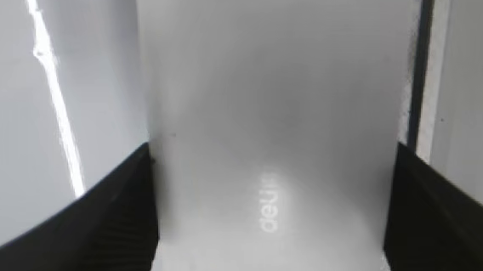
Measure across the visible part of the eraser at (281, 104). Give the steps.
Real size ≈ 5.9 cm
Edge pixels: (149, 104), (401, 104)
Size in pixels = 401 − 149 = 252 px
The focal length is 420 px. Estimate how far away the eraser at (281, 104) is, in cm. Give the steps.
Depth = focal length × real size ÷ size in pixels = 420 × 5.9 ÷ 252 = 9.8 cm
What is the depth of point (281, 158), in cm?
10.0
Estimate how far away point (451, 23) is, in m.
0.13
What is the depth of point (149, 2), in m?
0.09
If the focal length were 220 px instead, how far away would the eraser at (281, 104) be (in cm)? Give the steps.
Depth = focal length × real size ÷ size in pixels = 220 × 5.9 ÷ 252 = 5.2 cm
